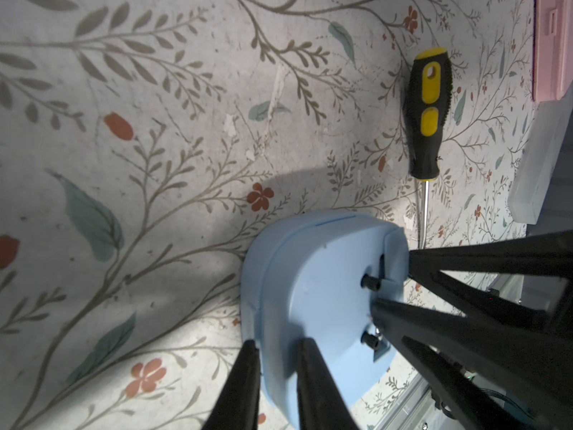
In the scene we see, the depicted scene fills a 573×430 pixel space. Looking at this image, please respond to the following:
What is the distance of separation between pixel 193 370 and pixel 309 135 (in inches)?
4.78

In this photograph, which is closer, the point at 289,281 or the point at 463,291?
the point at 289,281

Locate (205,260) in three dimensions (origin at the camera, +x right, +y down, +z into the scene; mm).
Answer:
(-36, 19, 104)

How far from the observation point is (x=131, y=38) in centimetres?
7.7

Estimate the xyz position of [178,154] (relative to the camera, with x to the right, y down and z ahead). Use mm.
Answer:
(-42, -22, 91)

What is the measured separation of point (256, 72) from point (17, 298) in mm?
114

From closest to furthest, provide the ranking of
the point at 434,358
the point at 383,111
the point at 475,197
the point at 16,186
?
1. the point at 16,186
2. the point at 434,358
3. the point at 383,111
4. the point at 475,197

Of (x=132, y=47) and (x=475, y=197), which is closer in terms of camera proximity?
(x=132, y=47)

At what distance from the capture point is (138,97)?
8.1 centimetres

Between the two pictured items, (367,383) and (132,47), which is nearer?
(132,47)

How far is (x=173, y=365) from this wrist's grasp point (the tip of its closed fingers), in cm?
4.7

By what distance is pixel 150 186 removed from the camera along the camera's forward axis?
3.43 inches

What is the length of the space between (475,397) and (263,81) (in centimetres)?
14.5

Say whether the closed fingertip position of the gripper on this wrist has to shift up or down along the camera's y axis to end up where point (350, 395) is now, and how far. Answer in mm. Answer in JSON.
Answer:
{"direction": "down", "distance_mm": 29}

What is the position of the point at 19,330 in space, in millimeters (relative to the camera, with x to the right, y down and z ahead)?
(-84, 34, 71)

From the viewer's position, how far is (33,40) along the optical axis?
0.064 m

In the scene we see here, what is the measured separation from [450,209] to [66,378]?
307 millimetres

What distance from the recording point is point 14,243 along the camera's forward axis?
6.7 cm

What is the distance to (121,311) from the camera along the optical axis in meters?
0.087

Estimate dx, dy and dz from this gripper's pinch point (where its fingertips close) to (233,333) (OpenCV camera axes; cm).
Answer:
(-2.2, 0.5, 2.4)

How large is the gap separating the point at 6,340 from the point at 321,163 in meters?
0.141

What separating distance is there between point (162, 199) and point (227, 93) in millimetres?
49

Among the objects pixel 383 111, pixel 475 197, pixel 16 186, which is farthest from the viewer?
pixel 475 197

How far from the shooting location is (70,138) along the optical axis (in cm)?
7.2

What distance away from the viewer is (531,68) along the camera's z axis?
0.340 meters

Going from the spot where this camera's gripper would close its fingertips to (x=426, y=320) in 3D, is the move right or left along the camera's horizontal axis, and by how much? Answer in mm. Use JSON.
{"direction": "right", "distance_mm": 58}

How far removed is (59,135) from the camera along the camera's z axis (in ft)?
0.230
